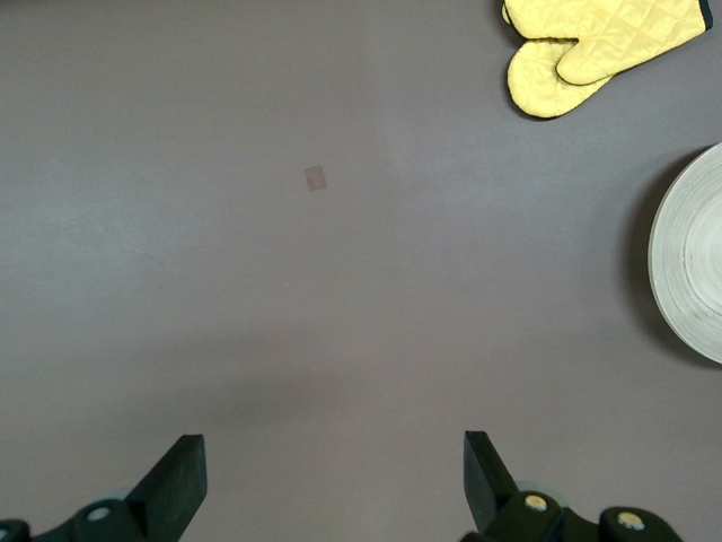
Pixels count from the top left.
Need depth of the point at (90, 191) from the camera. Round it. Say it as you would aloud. fifty-seven centimetres
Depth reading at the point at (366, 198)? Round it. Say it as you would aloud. fifty-seven centimetres
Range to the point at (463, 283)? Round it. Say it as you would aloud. fifty-seven centimetres
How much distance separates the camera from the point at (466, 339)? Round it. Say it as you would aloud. fifty-eight centimetres
